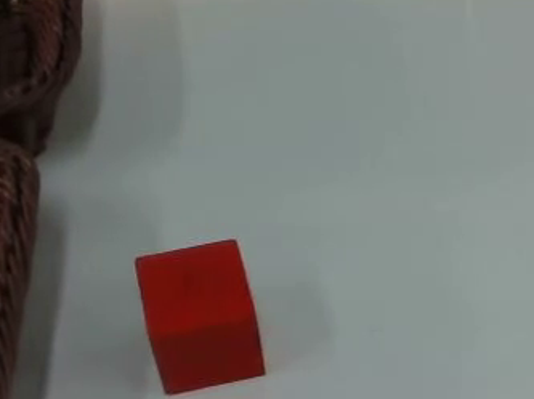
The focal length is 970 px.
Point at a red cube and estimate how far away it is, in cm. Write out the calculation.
Position in the image: (198, 316)
Edge pixels: (187, 249), (214, 387)
Size in pixels = √((214 − 187)² + (387 − 249)²) = 141 px
Real size ≈ 6.7 cm
Distance from the camera = focal length × real size ÷ size in pixels = 970 × 6.7 ÷ 141 = 46.1 cm
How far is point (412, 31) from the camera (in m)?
0.65
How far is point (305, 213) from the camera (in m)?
0.54
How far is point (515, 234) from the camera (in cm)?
52.7
